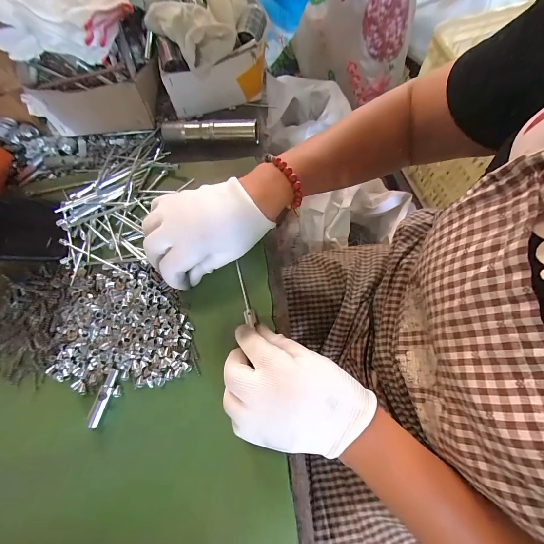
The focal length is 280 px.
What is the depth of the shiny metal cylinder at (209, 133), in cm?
35.8
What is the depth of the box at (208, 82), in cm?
35.7
